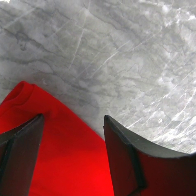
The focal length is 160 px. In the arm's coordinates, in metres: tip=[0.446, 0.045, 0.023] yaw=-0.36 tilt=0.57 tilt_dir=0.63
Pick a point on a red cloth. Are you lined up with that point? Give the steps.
Red cloth: pixel (63, 147)
Spot straight below the gripper: (68, 112)
Gap right in the picture ≈ -0.006 m
Gap up in the picture ≈ -0.049 m
Picture right, in the arm's axes = (cos(yaw), sin(yaw)) = (cos(-0.36), sin(-0.36)) = (0.936, -0.352)
Picture up, in the arm's axes = (-sin(yaw), cos(yaw)) = (0.352, 0.936)
Move = gap right × picture right + gap up × picture up = -0.006 × (0.936, -0.352) + (-0.049) × (0.352, 0.936) = (-0.023, -0.044) m
Target = tip + move = (0.446, 0.045) + (-0.023, -0.044) = (0.423, 0.001) m
Distance to move = √((-0.023)² + (-0.044)²) = 0.050 m
Lined up (within 0.02 m)? 0.050 ≥ 0.02, so no
